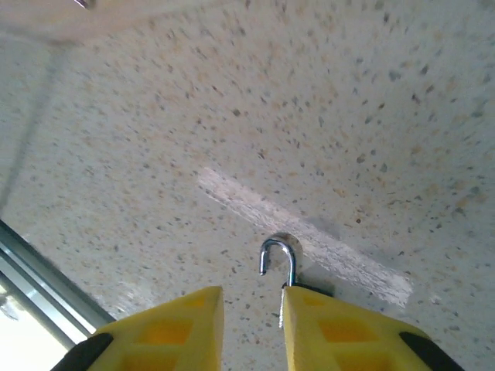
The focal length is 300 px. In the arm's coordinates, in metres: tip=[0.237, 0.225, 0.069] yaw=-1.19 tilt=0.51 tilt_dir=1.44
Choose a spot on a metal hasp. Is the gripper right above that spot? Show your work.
Metal hasp: pixel (274, 239)
Going straight down, the gripper lands at: (308, 234)
Error right in the picture ≈ -0.017 m
Error up in the picture ≈ -0.005 m
Picture right, in the arm's axes = (cos(yaw), sin(yaw)) = (cos(-1.19), sin(-1.19)) = (0.372, -0.928)
Picture up, in the arm's axes = (-sin(yaw), cos(yaw)) = (0.928, 0.372)
Move = error right × picture right + error up × picture up = -0.017 × (0.372, -0.928) + (-0.005) × (0.928, 0.372) = (-0.011, 0.014) m
Goal = tip + move = (0.237, 0.225) + (-0.011, 0.014) = (0.226, 0.239) m
Length of the move = √((-0.011)² + 0.014²) = 0.018 m
Lined up (within 0.02 m)? 0.018 < 0.02, so yes
